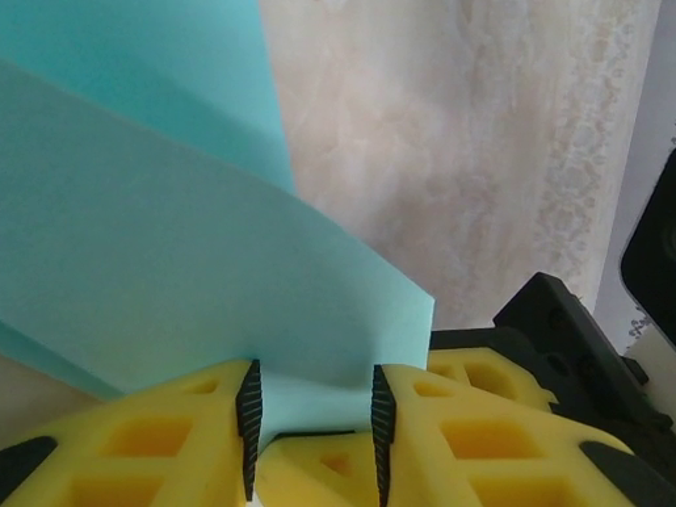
gripper-frame offset to the paper near (135, 254) (mm) ... 27 to the left, 31 up, 5 back
